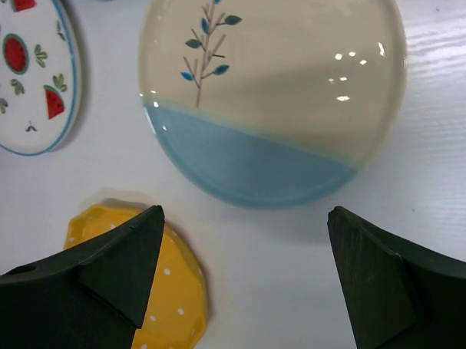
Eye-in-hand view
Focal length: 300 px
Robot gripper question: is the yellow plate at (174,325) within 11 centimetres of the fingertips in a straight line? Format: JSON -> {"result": false}
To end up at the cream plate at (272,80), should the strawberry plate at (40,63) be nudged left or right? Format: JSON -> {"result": "right"}
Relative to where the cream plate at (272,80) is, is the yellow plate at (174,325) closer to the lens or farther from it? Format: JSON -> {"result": "farther"}
